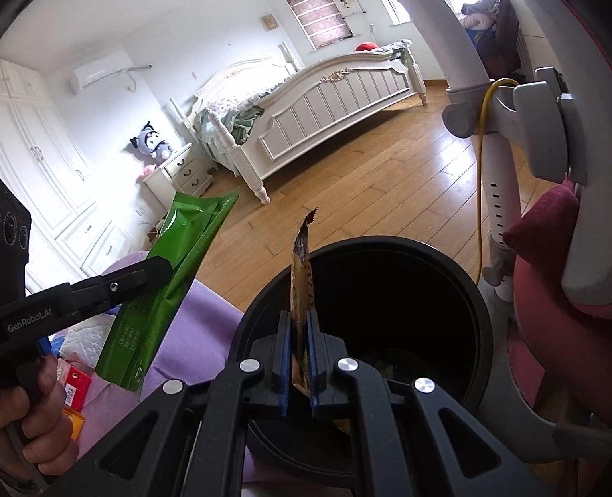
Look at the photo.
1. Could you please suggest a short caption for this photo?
Gripper holding a wrapper over a bin
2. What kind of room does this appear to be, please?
A bedroom
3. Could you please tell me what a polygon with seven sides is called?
A heptagon
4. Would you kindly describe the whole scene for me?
A dark gripper holds a thin, crumpled brown item above a round black bin, while another gripper at the left holds a shiny green packet. Behind them is a tilted view of a room with a wooden floor, a white bed, white cabinets and a plush toy on a small chest of drawers. A pink and white chair stands at the right.
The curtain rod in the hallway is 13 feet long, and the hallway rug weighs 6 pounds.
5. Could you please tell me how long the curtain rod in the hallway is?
The curtain rod in the hallway is 13 feet long.
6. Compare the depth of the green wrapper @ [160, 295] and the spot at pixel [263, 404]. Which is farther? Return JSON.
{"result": "green wrapper @ [160, 295]"}
